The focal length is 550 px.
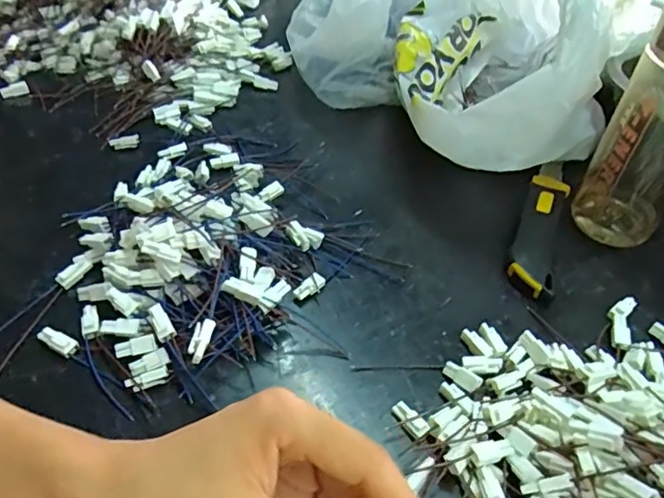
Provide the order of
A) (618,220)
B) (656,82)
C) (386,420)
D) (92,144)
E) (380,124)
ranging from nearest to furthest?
(386,420), (656,82), (618,220), (92,144), (380,124)

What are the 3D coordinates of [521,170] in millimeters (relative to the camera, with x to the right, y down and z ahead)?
(168, -69, 487)

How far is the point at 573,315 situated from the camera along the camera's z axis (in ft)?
1.327

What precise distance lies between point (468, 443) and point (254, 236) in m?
0.189

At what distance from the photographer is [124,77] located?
0.587 m

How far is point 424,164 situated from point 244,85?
0.726 feet

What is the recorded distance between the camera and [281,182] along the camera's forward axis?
470 mm

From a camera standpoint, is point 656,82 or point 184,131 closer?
point 656,82

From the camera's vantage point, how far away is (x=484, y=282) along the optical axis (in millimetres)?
416

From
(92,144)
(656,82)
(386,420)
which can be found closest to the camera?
(386,420)

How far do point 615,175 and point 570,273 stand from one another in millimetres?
81

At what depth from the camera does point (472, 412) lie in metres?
0.328

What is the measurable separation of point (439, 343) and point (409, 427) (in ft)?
0.238

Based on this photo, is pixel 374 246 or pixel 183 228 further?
pixel 374 246

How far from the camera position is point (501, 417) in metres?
0.313

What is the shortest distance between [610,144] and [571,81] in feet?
0.221

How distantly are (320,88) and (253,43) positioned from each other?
6.84 inches

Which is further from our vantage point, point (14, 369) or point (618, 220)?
point (618, 220)

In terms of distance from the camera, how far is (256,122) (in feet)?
1.831

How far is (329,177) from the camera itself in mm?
504

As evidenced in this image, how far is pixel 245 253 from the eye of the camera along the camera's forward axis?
1.211 feet

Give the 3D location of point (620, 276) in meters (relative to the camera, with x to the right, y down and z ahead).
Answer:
(0.228, 0.022, 0.434)

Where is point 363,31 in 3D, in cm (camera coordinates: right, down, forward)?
(3.1, -21.2, 53.6)
